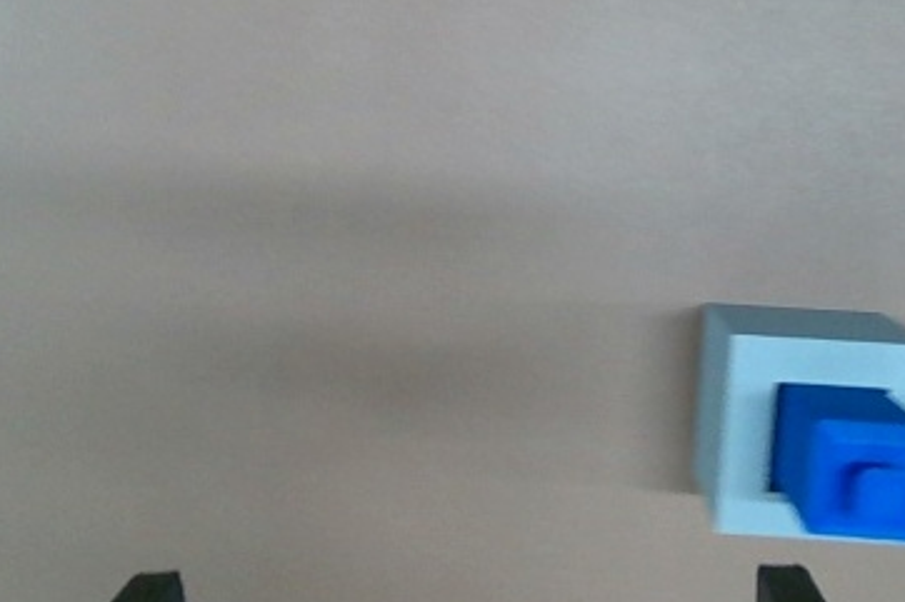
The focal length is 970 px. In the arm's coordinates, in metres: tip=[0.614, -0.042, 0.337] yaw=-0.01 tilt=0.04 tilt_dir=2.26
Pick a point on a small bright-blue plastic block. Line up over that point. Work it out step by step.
Small bright-blue plastic block: at (856, 455)
Spot straight below the gripper: (544, 271)
Gap right in the picture ~ 0.121 m
Gap up in the picture ~ -0.054 m
Picture right, in the arm's axes = (cos(yaw), sin(yaw)) = (cos(-0.01), sin(-0.01)) = (1.000, -0.010)
Picture up, in the arm's axes = (-sin(yaw), cos(yaw)) = (0.010, 1.000)
Move = gap right * picture right + gap up * picture up = 0.121 * (1.000, -0.010) + (-0.054) * (0.010, 1.000) = (0.120, -0.055) m
Target = tip + move = (0.614, -0.042) + (0.120, -0.055) = (0.734, -0.097) m
Length of the move = sqrt(0.120**2 + (-0.055)**2) = 0.132 m
Already lined up (within 0.02 m)? 0.132 >= 0.02, so no
